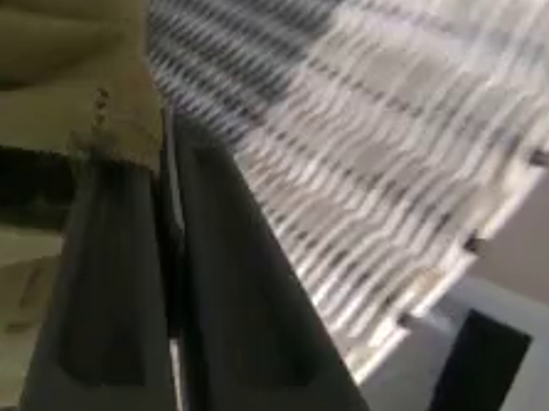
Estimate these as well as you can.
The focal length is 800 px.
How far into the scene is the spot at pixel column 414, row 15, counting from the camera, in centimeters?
39.4 cm
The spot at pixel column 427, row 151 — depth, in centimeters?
36.8 cm
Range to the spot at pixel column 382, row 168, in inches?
14.9 in
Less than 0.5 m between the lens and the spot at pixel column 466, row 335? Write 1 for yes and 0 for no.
0
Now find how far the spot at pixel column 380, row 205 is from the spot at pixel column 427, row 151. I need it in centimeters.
3.1 cm
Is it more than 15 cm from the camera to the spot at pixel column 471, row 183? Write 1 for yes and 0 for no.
1
